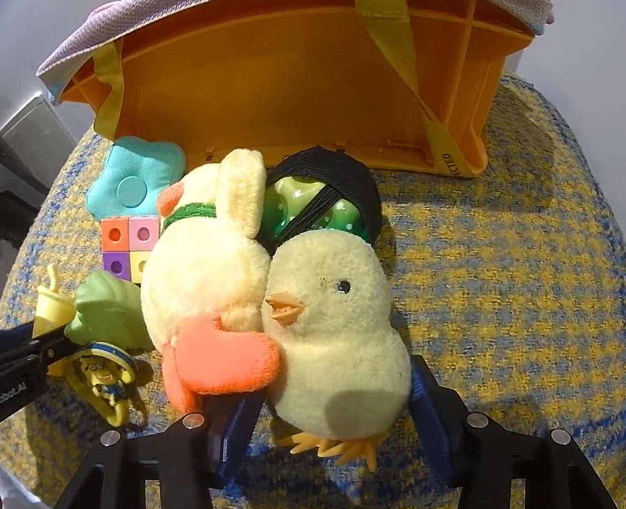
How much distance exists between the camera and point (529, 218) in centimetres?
15.8

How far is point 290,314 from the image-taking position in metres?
0.082

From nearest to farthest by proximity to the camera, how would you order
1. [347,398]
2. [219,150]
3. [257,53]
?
[347,398], [257,53], [219,150]

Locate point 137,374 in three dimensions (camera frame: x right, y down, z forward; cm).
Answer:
(-10.3, 6.6, 14.1)

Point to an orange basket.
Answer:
(281, 78)

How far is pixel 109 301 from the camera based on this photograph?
11.8 centimetres

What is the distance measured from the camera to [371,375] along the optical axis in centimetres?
8.1

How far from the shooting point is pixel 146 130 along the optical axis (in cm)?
17.6

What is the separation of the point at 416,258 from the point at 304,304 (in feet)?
0.310

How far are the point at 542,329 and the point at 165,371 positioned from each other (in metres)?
0.188

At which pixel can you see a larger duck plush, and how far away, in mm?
[204,287], 99 mm

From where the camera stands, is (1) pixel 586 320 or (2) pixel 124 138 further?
(2) pixel 124 138

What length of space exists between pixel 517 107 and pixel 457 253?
0.202m

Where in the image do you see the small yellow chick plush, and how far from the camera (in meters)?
(340, 331), 0.083 meters

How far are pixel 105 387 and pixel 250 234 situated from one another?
118 millimetres

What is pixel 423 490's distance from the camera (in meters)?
0.096

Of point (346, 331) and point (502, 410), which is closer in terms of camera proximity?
point (346, 331)

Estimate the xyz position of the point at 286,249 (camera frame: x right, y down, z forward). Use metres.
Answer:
(-0.008, -0.002, 0.095)

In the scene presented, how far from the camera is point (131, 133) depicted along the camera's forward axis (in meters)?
0.171

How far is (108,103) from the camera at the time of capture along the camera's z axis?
0.456 ft
